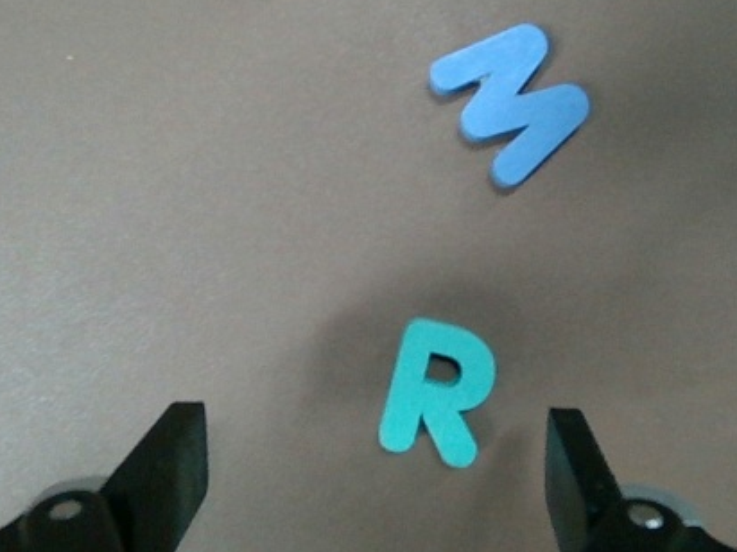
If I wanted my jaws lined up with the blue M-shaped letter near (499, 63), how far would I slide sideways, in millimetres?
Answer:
Something like 31 millimetres right.
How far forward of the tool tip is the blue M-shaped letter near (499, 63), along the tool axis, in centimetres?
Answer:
2.6 centimetres from the fingertips.
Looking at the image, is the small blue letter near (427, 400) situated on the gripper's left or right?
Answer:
Easy: right.
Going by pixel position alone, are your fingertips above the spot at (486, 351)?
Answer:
No.
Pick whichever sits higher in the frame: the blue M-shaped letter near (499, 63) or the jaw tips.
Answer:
The blue M-shaped letter near (499, 63) is higher in the frame.
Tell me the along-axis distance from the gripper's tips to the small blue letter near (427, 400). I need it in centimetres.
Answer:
1.3 centimetres more.
